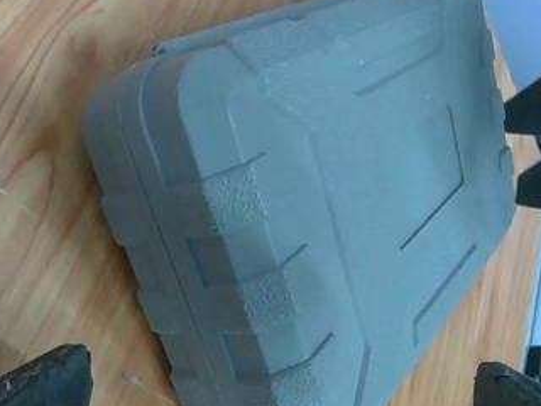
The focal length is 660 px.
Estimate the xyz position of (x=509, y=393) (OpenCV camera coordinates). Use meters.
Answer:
(0.044, 0.035, 0.118)

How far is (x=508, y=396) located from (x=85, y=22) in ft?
0.46

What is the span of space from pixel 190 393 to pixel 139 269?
0.124 feet

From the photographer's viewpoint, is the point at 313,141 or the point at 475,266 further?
the point at 475,266

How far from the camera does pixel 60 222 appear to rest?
16.7 centimetres

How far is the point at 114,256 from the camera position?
0.18 m

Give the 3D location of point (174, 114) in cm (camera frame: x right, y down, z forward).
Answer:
(-2.1, -1.9, 14.7)

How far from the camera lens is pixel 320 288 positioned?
0.17 metres

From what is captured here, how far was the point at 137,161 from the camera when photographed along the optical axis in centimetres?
15.6

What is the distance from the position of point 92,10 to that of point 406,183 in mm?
106

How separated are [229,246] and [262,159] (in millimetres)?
22

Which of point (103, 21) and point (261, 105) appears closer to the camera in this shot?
point (261, 105)

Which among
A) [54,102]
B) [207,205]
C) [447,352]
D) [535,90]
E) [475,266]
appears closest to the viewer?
[207,205]

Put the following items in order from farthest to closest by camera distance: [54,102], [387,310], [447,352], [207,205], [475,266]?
1. [447,352]
2. [475,266]
3. [387,310]
4. [54,102]
5. [207,205]

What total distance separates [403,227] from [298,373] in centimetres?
7.0

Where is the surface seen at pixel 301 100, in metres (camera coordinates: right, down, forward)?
(0.008, -0.025, 0.171)

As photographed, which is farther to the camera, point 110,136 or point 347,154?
point 347,154

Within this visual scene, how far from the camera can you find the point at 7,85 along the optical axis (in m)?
0.16

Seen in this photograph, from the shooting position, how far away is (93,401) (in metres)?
0.17

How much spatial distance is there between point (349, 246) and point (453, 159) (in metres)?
0.08

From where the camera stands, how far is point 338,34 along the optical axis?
0.19 m

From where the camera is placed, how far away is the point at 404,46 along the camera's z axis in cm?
22.0

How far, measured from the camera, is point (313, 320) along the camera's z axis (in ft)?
0.55
